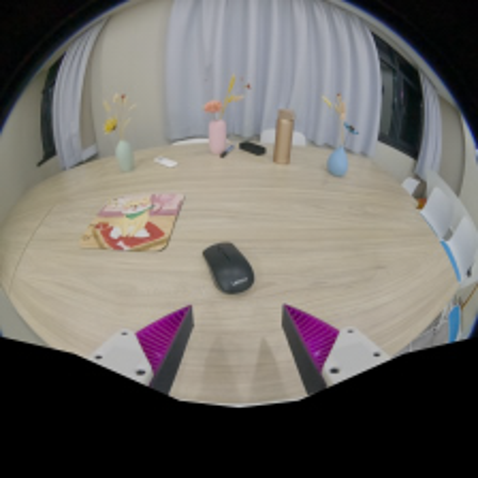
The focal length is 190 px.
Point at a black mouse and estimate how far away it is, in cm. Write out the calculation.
Position in the image: (231, 272)
Edge pixels: (214, 275), (244, 260)
Size in the image = √((244 − 214)² + (275 − 260)²) = 34 px
True size ≈ 5.2 cm
Distance = focal length × true size / size in the image = 190 × 5.2 / 34 = 29.1 cm
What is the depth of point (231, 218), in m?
0.410
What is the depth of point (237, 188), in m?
0.507
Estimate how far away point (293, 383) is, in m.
0.176
